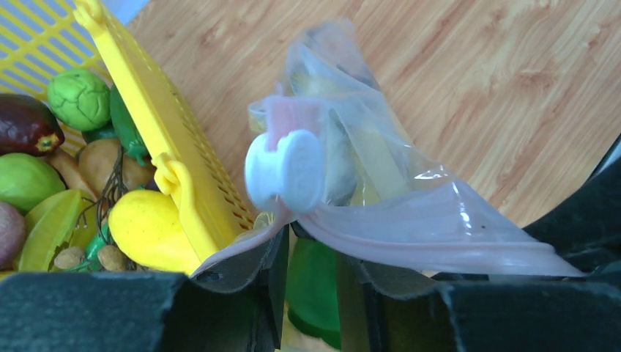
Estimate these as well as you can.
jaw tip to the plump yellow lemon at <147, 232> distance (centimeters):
16
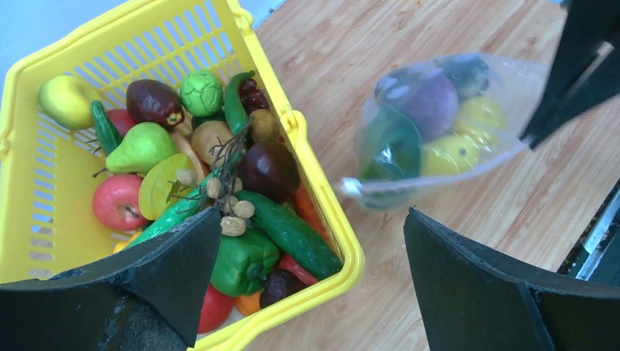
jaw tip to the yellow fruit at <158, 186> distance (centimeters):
30
